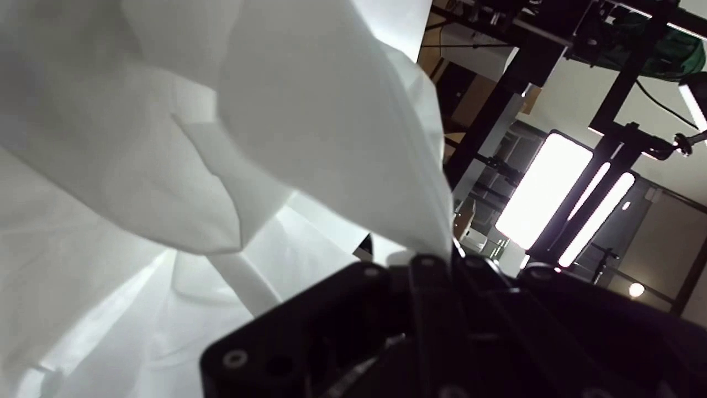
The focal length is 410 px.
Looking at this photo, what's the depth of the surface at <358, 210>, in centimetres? Depth: 14.4 centimetres.
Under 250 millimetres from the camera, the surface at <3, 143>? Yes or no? Yes
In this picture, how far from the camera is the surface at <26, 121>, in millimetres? Maybe 132 millimetres.
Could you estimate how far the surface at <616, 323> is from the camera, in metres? Maybe 0.102 metres.
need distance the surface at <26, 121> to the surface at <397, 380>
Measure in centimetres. It's about 14.0 centimetres.
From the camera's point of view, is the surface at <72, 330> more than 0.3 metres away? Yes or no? No
